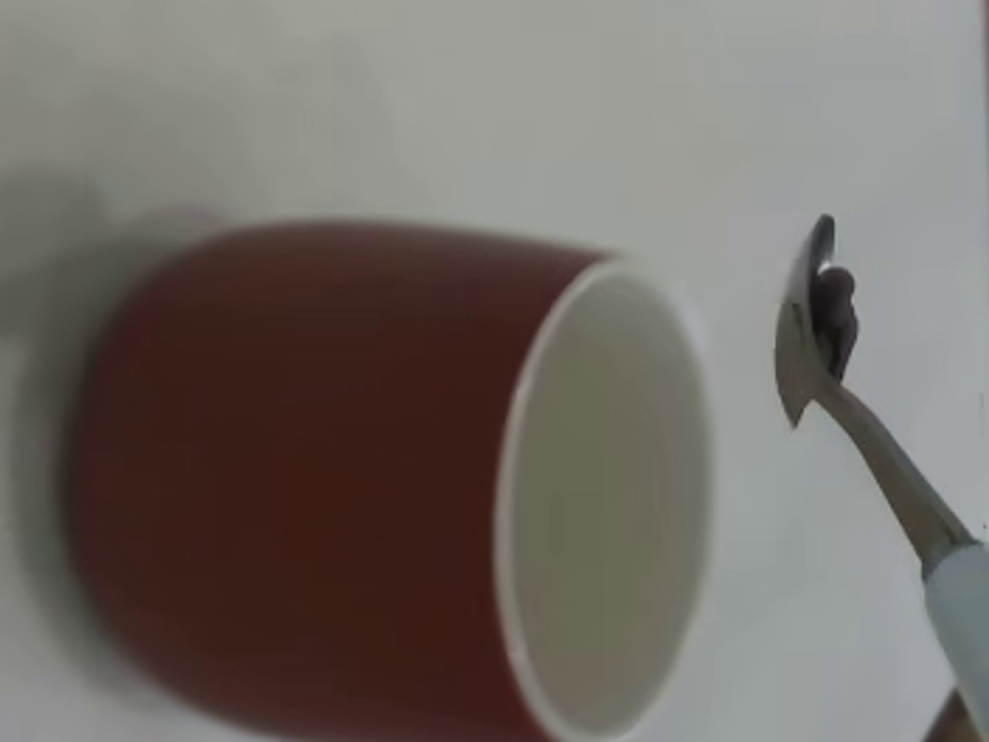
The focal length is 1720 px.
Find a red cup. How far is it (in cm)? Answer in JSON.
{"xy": [391, 465], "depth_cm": 25.0}
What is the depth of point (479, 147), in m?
0.399
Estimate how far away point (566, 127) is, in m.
0.434
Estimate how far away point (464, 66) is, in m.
0.392
